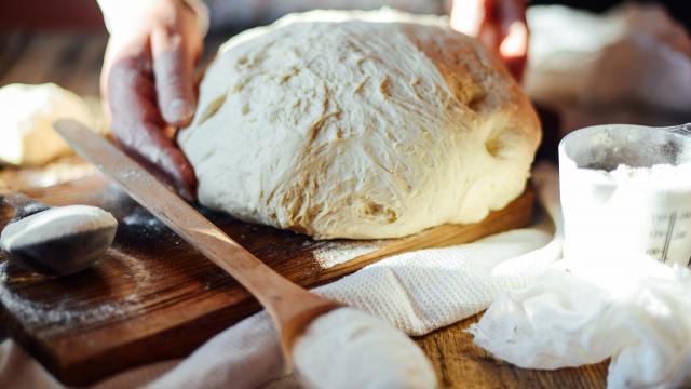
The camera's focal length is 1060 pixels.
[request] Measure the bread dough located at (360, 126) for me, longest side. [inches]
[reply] 9.0
